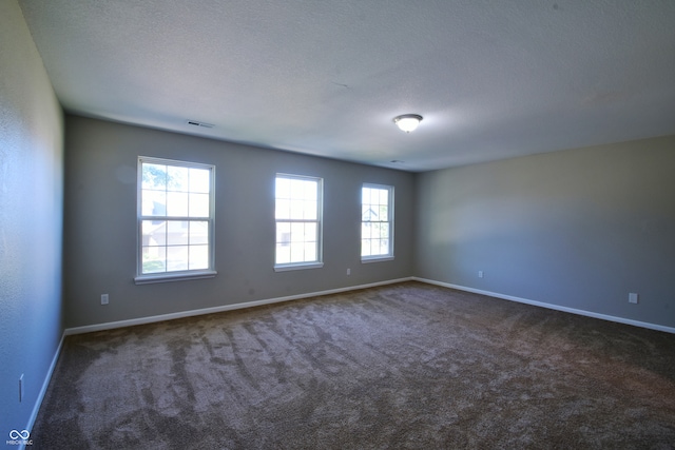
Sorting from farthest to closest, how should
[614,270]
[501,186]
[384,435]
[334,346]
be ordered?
[501,186]
[614,270]
[334,346]
[384,435]

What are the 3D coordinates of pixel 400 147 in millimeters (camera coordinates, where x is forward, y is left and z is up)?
(4535, -954, 1186)

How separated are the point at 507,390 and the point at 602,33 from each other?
2557 millimetres

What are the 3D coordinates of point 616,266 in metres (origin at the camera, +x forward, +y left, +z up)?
(4.15, -3.88, -0.57)

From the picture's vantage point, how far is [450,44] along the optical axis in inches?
74.9

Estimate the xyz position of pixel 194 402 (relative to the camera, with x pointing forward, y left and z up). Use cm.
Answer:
(221, 106, -131)

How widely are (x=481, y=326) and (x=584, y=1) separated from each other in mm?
3455

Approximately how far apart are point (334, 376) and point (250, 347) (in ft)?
3.44

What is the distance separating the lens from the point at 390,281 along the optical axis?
645 cm

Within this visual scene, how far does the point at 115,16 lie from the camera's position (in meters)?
1.69

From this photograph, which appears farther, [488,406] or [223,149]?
[223,149]

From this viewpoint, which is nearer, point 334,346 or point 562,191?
point 334,346

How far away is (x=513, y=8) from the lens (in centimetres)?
158

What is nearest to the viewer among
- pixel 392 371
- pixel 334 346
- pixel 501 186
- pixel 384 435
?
pixel 384 435

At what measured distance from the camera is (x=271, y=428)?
6.35 feet

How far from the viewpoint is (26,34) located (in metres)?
1.79

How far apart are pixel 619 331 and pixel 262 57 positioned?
5087 mm

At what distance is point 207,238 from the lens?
168 inches

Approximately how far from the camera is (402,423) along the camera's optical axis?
200 cm

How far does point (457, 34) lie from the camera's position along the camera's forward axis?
1.79m

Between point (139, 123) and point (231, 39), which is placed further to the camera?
point (139, 123)

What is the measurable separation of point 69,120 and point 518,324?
600 centimetres

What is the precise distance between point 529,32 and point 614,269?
13.3 feet
